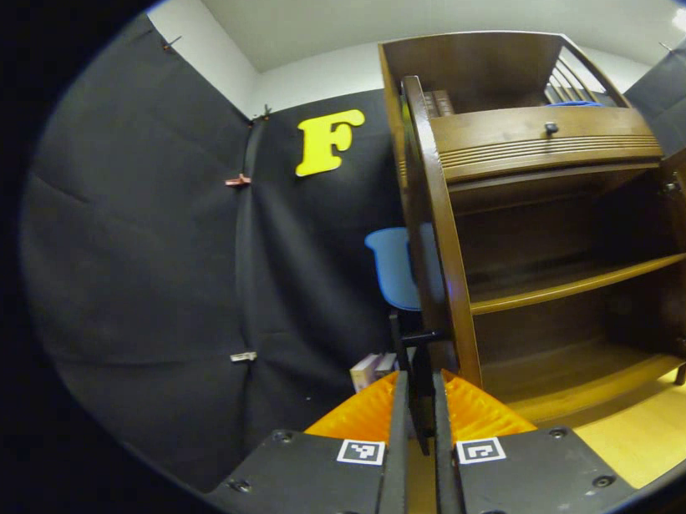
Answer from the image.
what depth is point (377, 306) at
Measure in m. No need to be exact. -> about 0.83 m
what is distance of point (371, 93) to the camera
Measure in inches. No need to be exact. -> about 39 in
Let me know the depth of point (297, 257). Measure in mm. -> about 922 mm
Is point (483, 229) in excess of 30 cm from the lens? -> yes
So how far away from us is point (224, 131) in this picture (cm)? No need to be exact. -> about 94 cm
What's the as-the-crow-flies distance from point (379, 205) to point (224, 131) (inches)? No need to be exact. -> about 30 in
